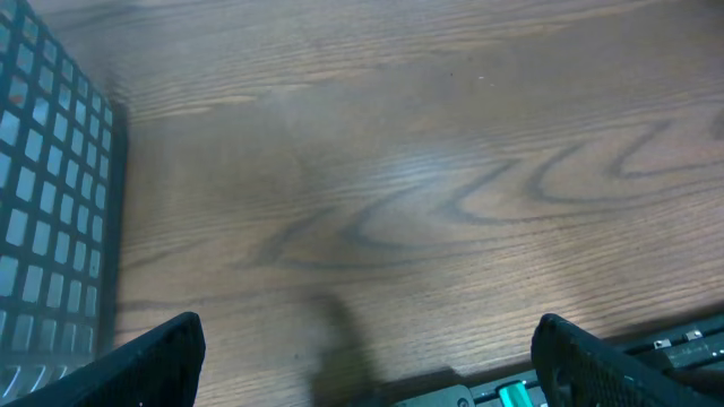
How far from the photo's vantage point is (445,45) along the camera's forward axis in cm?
50.2

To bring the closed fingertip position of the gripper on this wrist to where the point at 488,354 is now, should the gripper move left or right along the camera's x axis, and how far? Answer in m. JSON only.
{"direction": "right", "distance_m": 0.117}

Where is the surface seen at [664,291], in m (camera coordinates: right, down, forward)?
(0.297, 0.087, 0.359)

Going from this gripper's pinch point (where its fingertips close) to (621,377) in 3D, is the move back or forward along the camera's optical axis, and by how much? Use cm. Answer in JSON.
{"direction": "back", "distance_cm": 3.2}

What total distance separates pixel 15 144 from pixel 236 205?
19.2 centimetres

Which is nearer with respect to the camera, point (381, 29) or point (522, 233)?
point (522, 233)

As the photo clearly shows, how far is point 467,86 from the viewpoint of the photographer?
1.546ft

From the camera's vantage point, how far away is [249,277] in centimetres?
38.4

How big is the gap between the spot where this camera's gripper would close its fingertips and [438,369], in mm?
283

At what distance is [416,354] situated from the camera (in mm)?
347

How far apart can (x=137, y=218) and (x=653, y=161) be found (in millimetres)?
594

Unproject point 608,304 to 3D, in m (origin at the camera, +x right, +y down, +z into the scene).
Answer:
(0.239, 0.099, 0.357)

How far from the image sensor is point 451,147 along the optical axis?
0.436 meters

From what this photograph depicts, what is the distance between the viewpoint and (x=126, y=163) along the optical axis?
448 millimetres

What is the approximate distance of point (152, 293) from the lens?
38.1 centimetres

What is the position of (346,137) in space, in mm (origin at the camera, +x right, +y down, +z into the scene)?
(-22, -81, 449)

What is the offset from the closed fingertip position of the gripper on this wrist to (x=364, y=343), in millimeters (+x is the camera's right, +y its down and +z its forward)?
(1, 101, 258)

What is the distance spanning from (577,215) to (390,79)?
0.909 feet

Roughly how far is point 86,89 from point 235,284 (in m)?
0.258

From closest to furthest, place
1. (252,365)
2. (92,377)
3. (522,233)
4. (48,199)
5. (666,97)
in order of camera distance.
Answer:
(92,377), (48,199), (252,365), (522,233), (666,97)

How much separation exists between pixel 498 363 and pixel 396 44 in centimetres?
41.2

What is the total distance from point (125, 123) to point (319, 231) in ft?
0.994

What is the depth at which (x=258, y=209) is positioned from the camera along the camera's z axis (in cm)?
41.5

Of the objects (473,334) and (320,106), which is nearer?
(473,334)

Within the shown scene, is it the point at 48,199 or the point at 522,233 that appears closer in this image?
the point at 48,199

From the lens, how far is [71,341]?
0.294m

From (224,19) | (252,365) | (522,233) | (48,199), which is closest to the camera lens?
(48,199)
